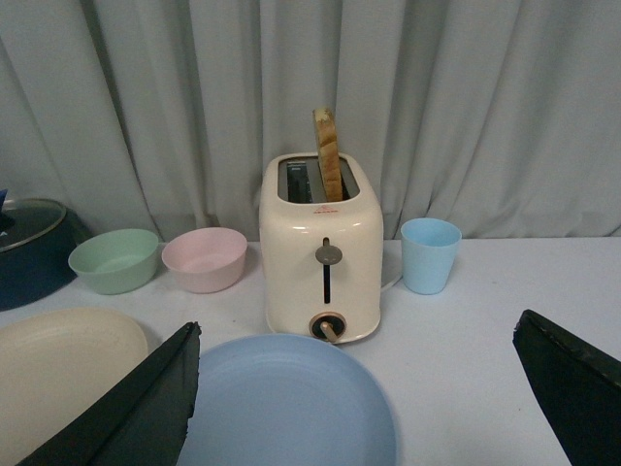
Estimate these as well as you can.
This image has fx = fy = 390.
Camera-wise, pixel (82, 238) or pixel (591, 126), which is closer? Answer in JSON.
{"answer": "pixel (591, 126)"}
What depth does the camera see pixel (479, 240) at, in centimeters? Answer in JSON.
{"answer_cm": 63.1}
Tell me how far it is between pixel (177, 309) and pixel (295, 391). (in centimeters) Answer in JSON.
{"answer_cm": 20.9}
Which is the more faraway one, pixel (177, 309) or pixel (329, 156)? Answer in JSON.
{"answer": "pixel (177, 309)"}
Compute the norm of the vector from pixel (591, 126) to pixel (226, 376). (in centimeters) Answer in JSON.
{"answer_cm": 56.0}
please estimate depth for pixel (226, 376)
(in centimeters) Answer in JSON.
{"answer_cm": 39.4}
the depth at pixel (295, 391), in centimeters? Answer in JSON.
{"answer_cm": 37.9}
